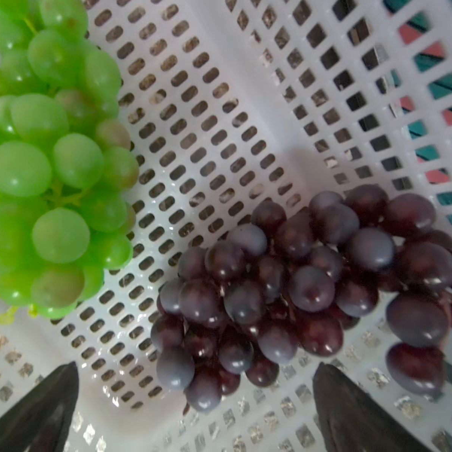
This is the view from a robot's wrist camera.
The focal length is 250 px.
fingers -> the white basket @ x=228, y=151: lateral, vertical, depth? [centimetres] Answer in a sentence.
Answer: That's 2.0 centimeters right, 6.0 centimeters up and 9.9 centimeters forward.
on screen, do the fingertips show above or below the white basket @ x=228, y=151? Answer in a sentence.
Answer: The fingertips appear below the white basket @ x=228, y=151 in the 2D image.
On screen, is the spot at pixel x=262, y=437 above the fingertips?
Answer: No.
